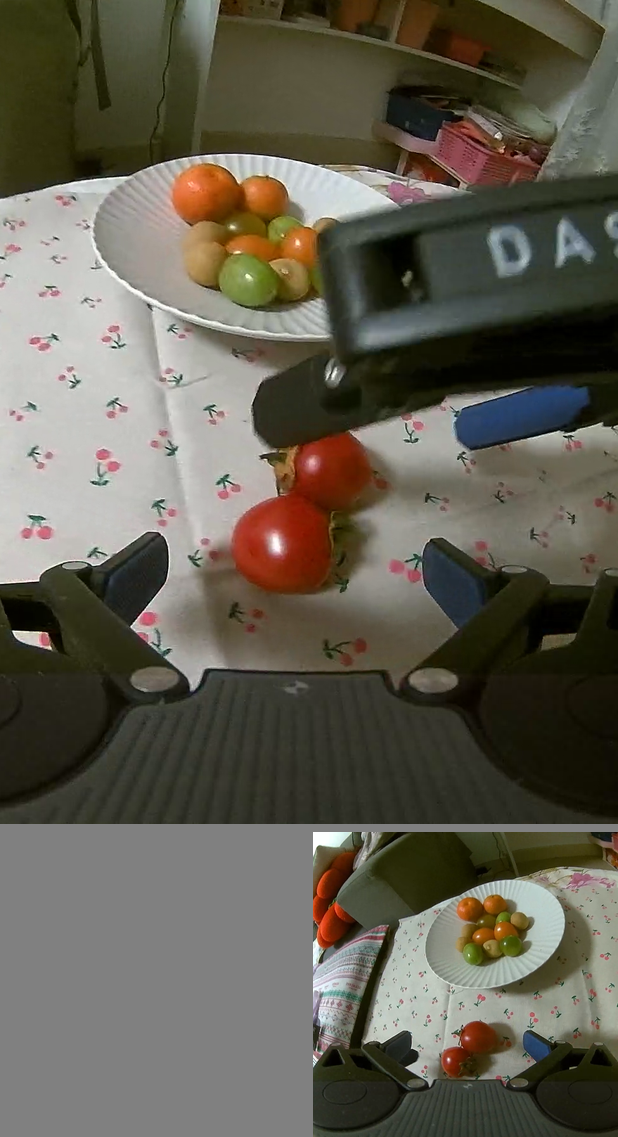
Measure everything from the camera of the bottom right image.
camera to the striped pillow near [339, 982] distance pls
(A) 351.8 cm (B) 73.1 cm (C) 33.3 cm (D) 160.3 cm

(C) 33.3 cm

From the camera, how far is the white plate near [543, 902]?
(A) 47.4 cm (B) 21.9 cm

(B) 21.9 cm

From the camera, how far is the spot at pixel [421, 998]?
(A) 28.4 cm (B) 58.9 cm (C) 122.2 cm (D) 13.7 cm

(A) 28.4 cm

